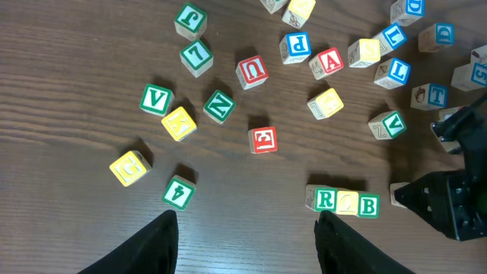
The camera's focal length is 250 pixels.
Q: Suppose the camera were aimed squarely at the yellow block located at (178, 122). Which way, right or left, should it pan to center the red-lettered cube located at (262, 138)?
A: right
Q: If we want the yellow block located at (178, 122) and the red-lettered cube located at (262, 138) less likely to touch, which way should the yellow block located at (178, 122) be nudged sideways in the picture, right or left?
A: left
